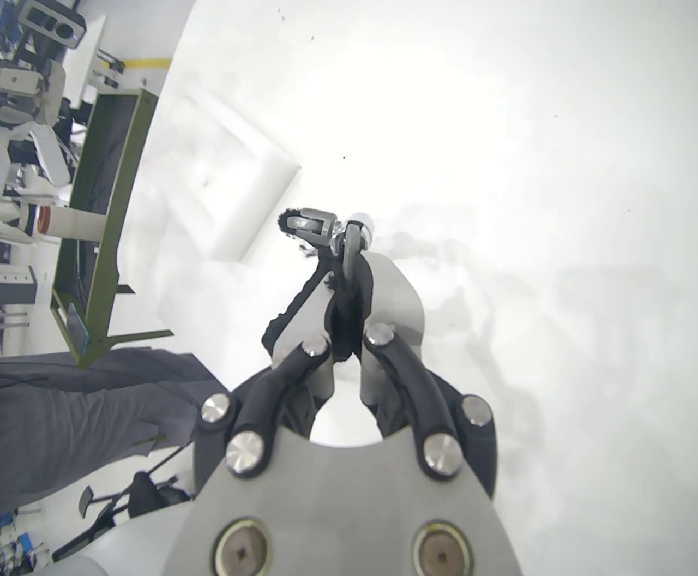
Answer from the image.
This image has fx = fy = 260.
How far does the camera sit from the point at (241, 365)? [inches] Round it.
14

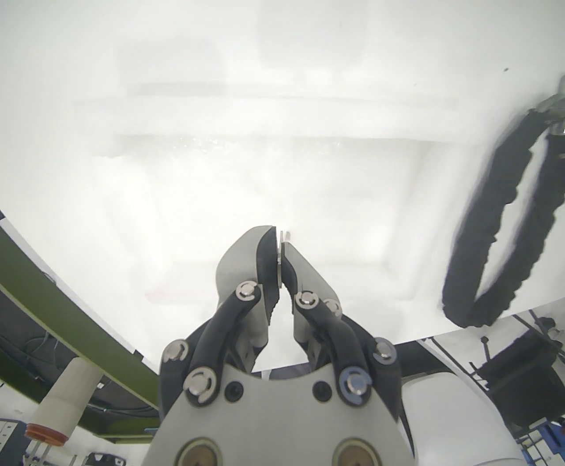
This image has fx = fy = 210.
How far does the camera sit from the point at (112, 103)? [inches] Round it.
6

